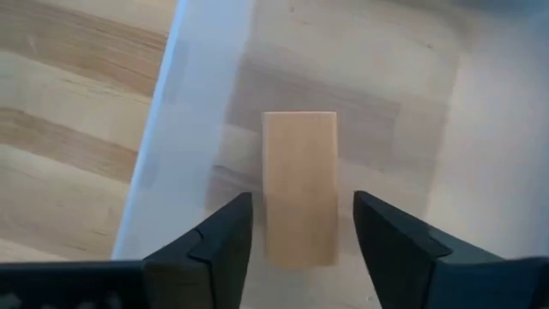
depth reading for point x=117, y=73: 14.0cm.
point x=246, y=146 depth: 14.0cm.
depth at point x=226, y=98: 14.1cm.
